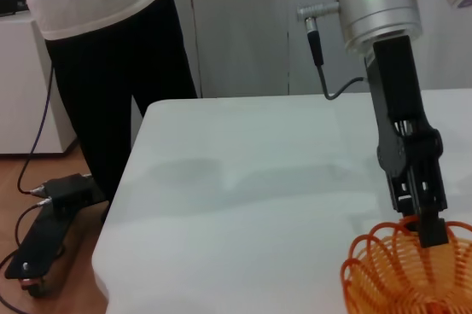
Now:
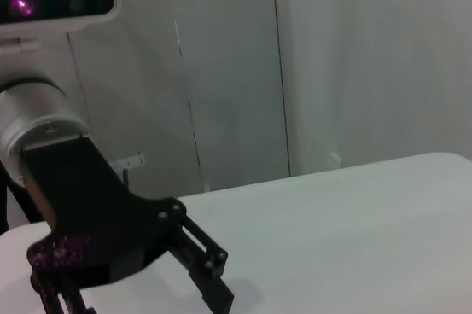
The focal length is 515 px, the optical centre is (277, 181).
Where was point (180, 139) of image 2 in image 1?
[274, 61]
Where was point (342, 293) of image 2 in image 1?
hidden
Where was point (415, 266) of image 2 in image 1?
out of view
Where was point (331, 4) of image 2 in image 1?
out of view
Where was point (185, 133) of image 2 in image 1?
[280, 56]
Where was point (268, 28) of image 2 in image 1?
out of view
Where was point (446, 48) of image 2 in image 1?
out of view
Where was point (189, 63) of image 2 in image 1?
out of view
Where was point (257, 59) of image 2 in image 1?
out of view
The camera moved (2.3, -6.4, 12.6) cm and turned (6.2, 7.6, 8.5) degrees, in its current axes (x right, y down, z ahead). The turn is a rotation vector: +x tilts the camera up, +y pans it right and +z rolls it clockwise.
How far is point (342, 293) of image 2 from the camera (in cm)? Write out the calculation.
Match in image 1: hidden, so can't triangulate
Estimated depth ~ 46.5 cm
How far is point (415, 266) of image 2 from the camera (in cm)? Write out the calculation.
Match in image 1: out of view, so can't triangulate
Estimated depth ~ 49.7 cm
